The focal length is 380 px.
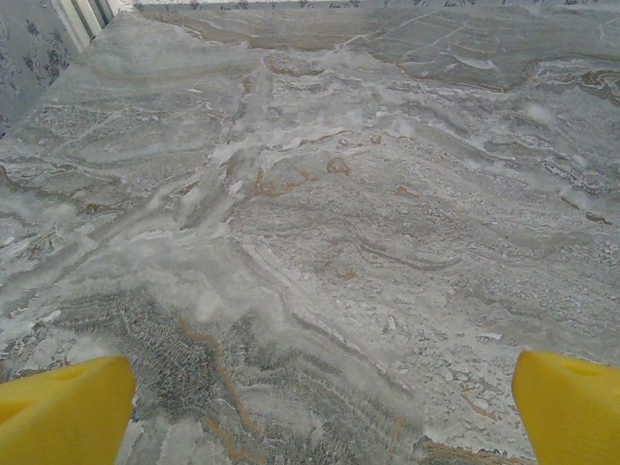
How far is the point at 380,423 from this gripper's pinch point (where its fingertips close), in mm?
65

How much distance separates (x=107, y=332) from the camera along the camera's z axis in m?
0.169

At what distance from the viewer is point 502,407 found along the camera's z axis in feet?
0.467

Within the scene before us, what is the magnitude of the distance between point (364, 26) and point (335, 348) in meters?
0.293

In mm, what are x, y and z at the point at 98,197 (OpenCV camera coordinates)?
(-127, -21, 222)

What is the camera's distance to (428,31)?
32.4 cm

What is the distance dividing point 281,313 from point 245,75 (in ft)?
0.678

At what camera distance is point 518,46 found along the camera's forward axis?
0.989 feet

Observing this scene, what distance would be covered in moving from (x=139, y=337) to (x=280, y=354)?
64 mm

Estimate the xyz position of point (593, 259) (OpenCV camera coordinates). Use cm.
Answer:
(13.3, 1.2, 17.9)

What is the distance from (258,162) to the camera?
234 mm

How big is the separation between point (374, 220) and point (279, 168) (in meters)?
0.068

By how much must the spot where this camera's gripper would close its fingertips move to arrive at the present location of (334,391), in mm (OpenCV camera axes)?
(7, 27, 56)

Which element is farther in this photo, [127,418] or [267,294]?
[267,294]

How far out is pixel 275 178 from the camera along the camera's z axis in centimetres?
22.4

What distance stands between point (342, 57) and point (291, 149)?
0.384 ft

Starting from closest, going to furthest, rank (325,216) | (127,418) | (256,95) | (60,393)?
(60,393) < (127,418) < (325,216) < (256,95)

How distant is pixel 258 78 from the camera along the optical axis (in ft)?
0.958

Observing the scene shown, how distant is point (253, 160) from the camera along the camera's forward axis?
234 mm

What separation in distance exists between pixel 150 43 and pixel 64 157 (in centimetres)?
15.2

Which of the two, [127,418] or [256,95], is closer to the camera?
[127,418]

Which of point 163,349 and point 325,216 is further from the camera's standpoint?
point 325,216

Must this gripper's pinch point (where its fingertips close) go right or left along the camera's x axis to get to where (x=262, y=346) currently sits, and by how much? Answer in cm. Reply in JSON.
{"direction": "left", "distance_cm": 2.4}

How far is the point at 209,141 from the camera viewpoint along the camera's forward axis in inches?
9.77

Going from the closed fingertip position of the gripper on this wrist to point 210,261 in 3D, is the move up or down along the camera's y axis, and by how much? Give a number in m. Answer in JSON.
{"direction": "up", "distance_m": 0.021}

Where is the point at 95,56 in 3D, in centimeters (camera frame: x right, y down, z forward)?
(-19.2, -15.4, 32.9)

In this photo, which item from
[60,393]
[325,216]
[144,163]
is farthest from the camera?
[144,163]
